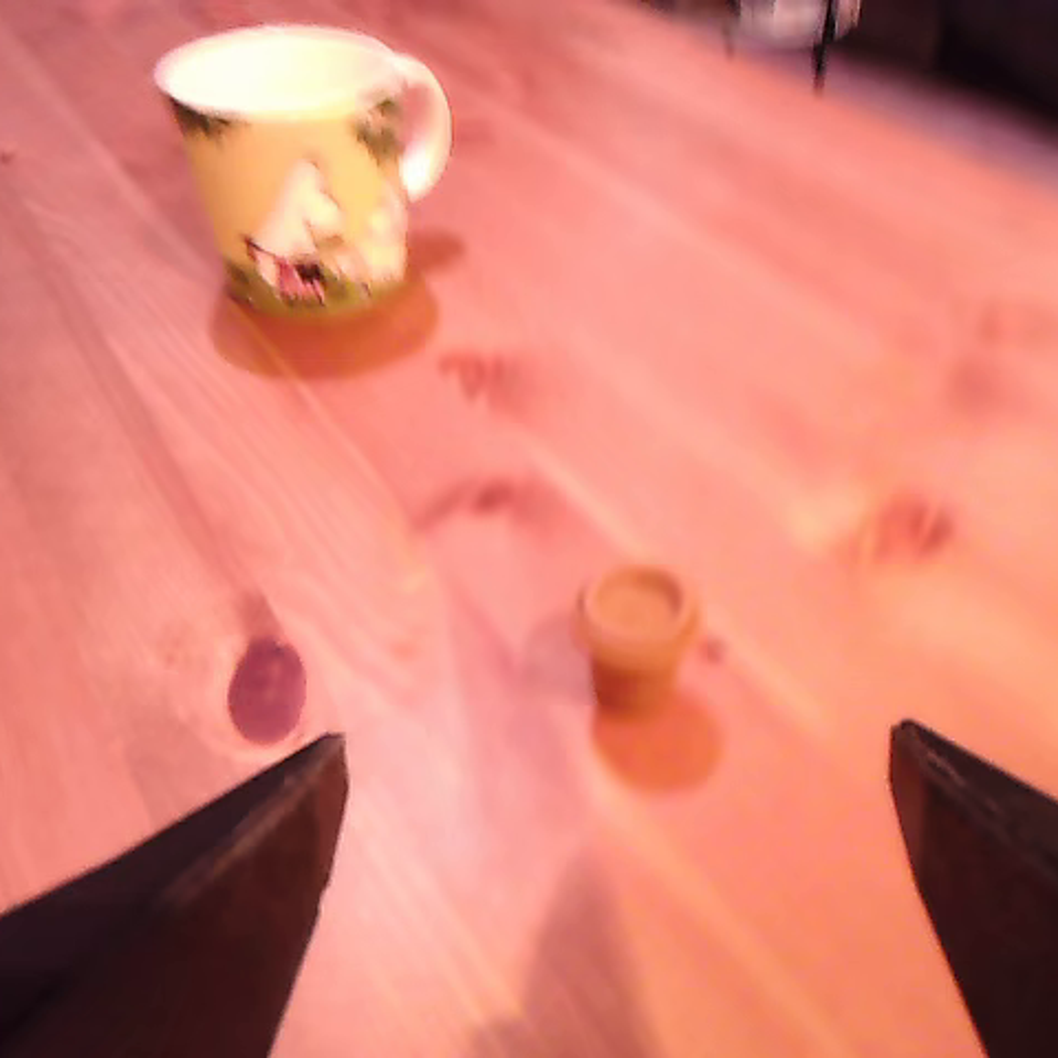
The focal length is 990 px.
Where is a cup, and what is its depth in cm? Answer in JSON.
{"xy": [314, 131], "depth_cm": 33.7}
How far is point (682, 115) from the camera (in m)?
0.497
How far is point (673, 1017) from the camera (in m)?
0.190
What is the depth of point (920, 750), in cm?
11.8
